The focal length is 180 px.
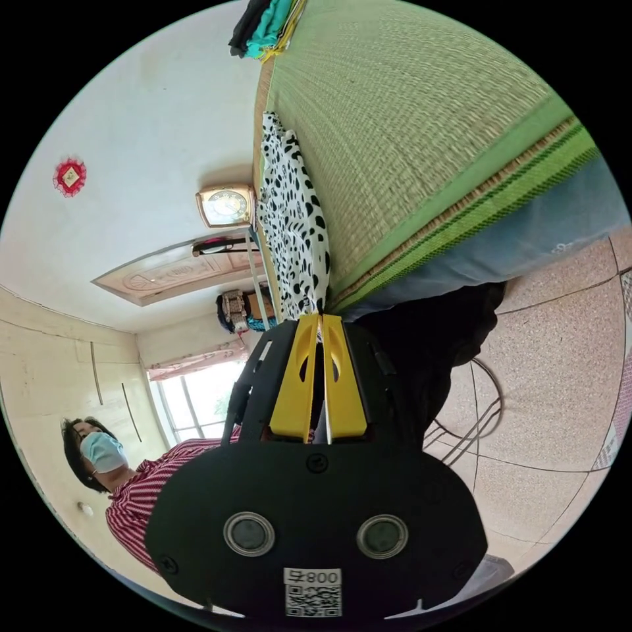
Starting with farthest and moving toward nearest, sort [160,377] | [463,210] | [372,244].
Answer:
[160,377]
[372,244]
[463,210]

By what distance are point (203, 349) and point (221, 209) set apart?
2.286 m

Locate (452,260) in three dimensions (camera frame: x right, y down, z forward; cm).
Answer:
(9.1, -4.1, 10.0)

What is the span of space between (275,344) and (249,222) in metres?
1.266

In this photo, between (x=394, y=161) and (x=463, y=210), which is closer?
(x=463, y=210)

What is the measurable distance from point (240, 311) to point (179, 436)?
2617 millimetres

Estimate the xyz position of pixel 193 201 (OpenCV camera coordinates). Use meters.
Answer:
(-0.727, -0.700, 0.805)

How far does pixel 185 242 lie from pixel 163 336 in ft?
7.016

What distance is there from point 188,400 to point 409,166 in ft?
11.982

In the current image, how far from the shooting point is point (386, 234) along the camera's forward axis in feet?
0.410

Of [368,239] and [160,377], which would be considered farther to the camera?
[160,377]

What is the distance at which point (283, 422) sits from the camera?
0.061 meters

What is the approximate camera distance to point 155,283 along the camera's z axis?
1.431 metres

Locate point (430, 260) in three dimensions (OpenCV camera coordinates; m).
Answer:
(0.076, -0.041, 0.106)

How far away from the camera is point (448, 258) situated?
0.328ft

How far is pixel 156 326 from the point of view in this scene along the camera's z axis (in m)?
2.306

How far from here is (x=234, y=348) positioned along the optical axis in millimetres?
2605

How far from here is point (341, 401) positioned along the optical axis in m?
0.069

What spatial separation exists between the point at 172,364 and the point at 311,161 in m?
3.182

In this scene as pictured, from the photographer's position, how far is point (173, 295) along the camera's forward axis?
176.1 centimetres

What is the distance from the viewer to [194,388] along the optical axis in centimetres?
261.9

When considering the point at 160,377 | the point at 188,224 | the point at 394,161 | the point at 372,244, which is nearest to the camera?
the point at 394,161

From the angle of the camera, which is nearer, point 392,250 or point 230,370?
point 392,250
